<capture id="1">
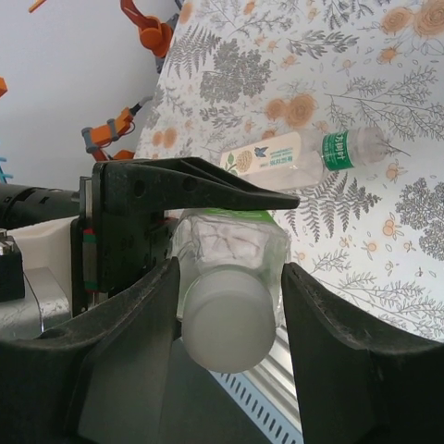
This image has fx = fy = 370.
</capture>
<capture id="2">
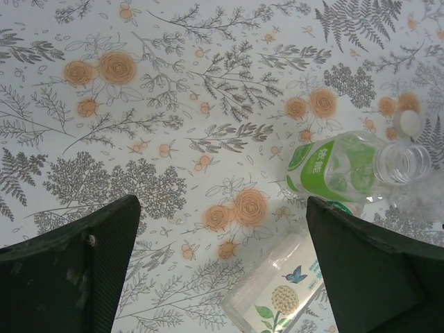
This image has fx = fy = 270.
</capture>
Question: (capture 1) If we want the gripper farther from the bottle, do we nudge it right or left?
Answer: left

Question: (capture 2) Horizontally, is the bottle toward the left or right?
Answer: right

